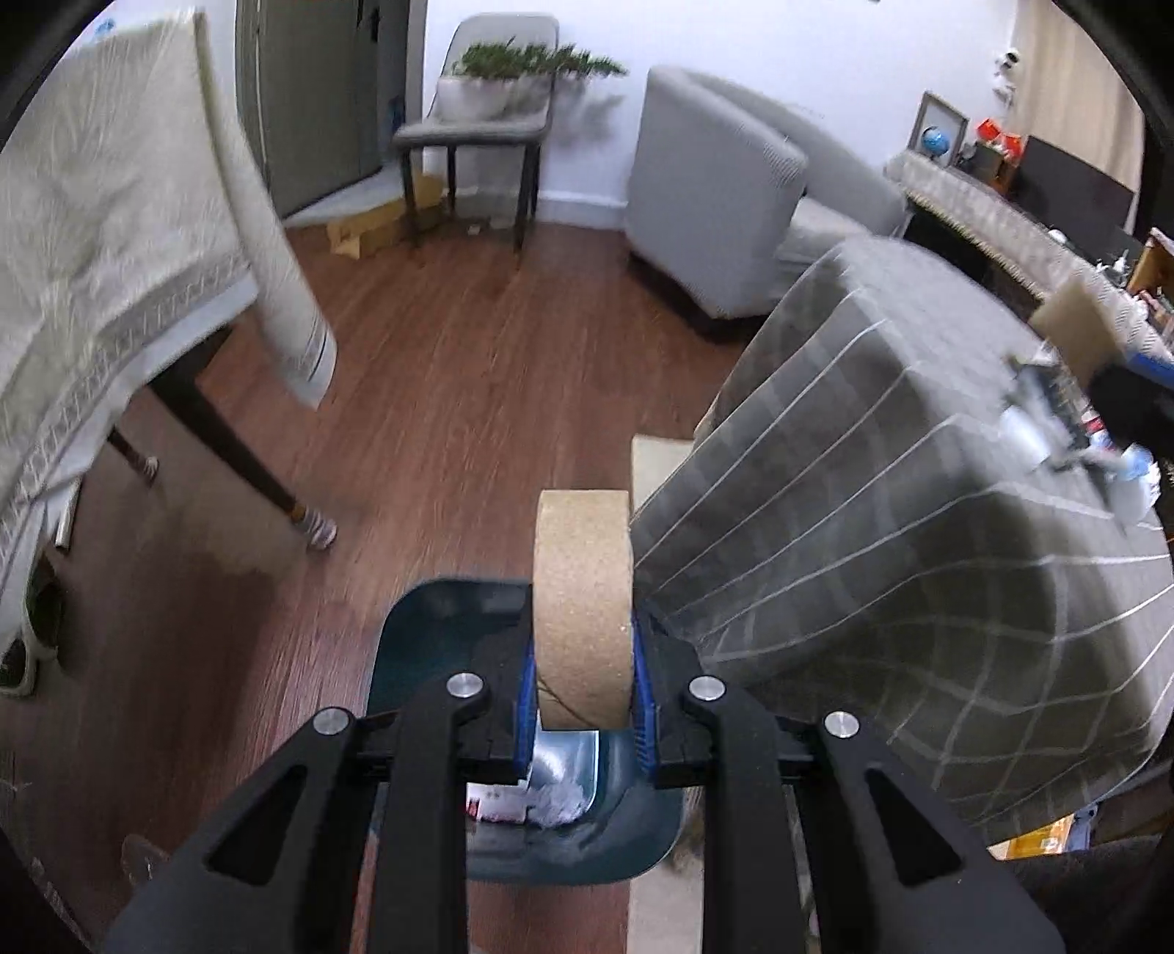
[request] Please check if the tan cardboard tape roll at pixel (582, 601)'s width goes beyond 1 cm. True or false?
[reply] True
[request] How far does the camera sit from the teal trash bin at pixel (412, 646)? Answer in a sentence.
[reply] The teal trash bin at pixel (412, 646) has a depth from the camera of 34.9 cm.
